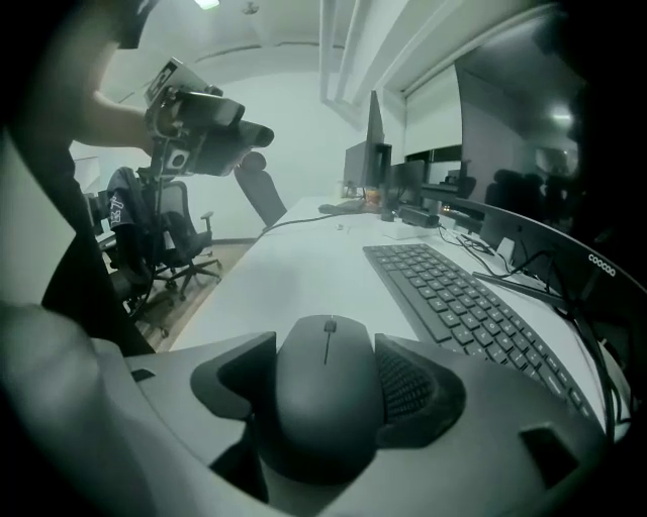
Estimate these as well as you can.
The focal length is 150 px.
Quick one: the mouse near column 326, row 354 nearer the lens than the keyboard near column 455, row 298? yep
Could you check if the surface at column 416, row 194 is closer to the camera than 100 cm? yep
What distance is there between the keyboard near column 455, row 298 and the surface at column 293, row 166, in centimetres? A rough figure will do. 219
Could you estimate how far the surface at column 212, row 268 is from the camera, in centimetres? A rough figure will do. 164
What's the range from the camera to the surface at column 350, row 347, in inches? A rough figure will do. 3
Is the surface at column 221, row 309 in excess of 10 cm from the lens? yep
